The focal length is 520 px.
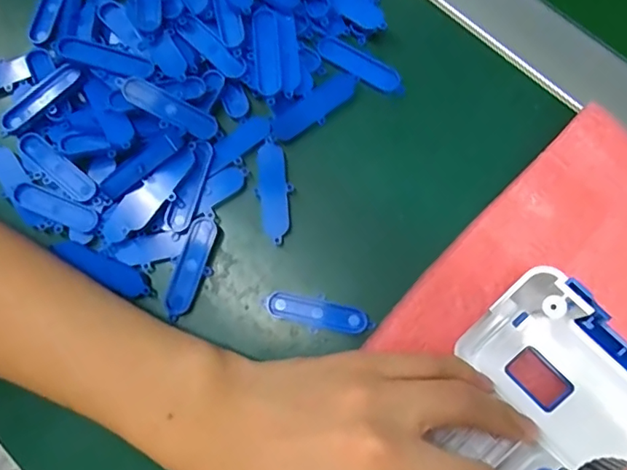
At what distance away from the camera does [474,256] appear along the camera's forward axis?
26.7 centimetres

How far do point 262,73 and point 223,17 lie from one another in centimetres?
4.4

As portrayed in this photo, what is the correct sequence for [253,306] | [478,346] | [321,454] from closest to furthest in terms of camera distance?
[321,454], [478,346], [253,306]

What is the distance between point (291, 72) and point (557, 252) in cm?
17.1

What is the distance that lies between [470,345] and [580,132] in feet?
0.412

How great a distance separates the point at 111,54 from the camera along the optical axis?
0.300 metres

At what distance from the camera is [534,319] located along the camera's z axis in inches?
9.91

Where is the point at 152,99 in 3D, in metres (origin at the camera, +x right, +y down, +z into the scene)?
(-0.088, -0.074, 0.286)

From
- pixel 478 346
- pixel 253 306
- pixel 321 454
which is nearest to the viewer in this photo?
pixel 321 454

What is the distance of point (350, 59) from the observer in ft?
0.996

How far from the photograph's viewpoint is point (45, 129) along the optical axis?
294 mm

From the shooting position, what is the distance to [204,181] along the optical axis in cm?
29.1

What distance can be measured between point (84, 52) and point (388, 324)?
8.95 inches

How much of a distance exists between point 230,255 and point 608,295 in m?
0.195

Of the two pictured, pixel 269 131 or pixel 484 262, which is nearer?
pixel 484 262

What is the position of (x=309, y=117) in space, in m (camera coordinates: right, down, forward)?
(-0.002, -0.066, 0.294)

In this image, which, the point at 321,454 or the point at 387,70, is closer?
the point at 321,454

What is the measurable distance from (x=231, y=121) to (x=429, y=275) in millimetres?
140

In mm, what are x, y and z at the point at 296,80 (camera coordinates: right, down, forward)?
(-10, -87, 292)

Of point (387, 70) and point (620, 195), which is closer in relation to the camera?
point (620, 195)

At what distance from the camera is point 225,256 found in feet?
0.945

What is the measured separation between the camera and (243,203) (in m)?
0.292

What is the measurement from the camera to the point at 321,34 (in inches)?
11.98
